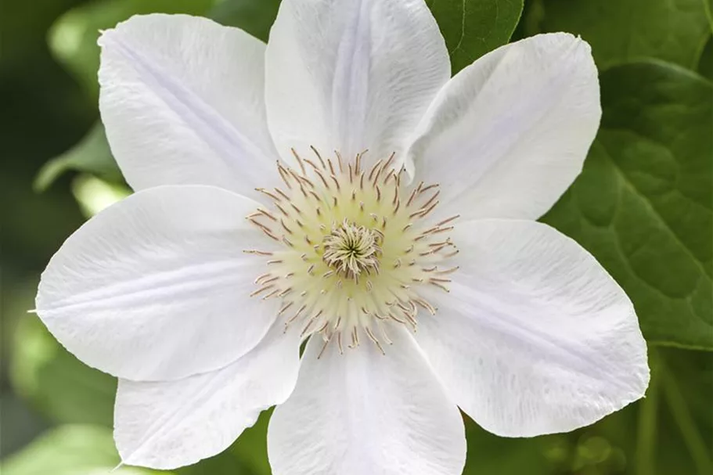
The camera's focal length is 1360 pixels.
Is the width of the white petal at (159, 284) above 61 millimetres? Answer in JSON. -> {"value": false}
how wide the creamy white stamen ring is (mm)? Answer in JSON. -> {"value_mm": 46}
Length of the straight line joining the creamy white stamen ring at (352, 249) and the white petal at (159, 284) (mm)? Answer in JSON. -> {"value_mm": 43}
